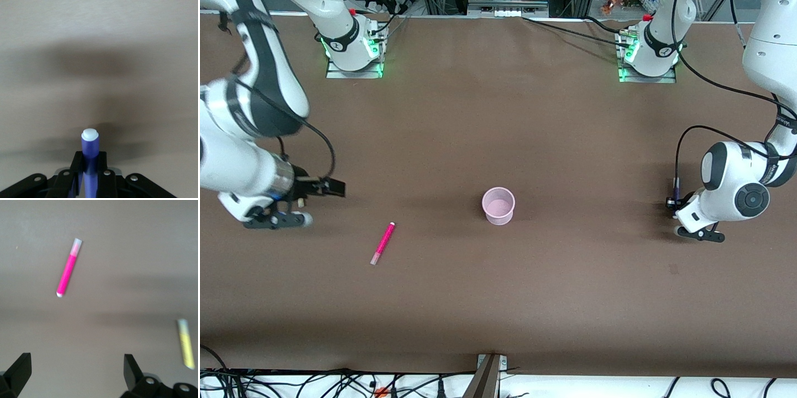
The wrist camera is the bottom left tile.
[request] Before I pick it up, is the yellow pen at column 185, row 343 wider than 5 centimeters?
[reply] No.
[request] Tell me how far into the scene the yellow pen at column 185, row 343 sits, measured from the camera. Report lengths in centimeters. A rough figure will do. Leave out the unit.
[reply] 38
